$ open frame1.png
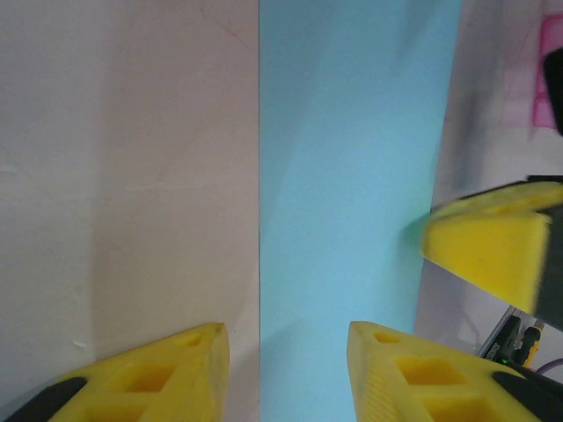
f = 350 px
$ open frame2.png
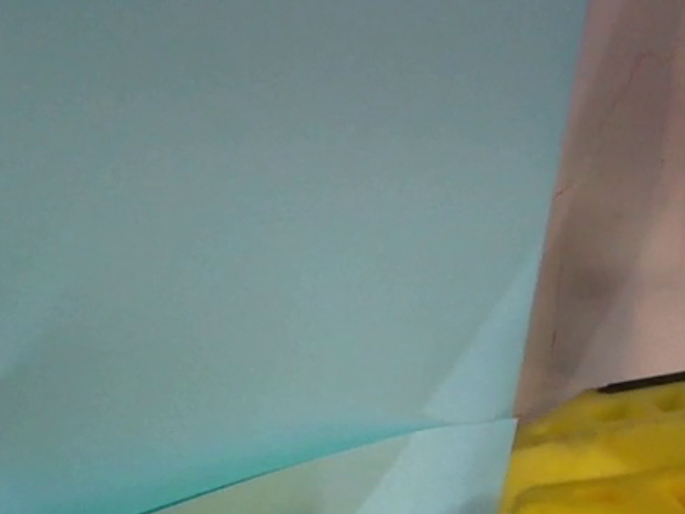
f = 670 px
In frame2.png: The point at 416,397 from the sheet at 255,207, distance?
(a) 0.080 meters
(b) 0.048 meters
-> b
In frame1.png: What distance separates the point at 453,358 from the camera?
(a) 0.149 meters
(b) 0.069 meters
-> b
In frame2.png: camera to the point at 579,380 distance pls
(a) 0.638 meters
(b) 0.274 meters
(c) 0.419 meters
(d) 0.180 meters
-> d
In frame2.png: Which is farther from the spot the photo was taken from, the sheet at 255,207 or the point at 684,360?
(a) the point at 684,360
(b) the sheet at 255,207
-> a
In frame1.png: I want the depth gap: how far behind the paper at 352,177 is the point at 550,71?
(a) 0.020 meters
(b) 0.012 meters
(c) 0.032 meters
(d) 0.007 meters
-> c
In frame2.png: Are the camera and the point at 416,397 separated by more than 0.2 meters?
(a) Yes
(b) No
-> b
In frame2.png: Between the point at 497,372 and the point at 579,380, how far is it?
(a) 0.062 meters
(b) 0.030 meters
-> a
